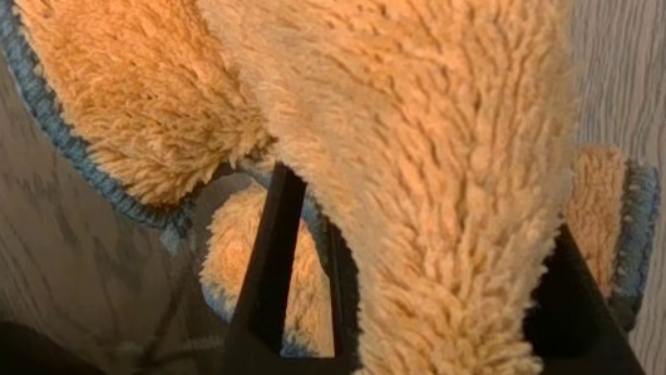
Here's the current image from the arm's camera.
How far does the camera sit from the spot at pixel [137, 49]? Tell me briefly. About 10.9 cm.
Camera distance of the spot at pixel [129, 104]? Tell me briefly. Depth: 11.2 cm.
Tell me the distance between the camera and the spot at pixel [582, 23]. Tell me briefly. The depth is 43.9 cm.
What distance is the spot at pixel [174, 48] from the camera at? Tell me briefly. 10.9 cm, roughly.
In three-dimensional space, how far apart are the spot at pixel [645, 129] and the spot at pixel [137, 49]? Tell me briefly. About 41.2 cm, straight-line.
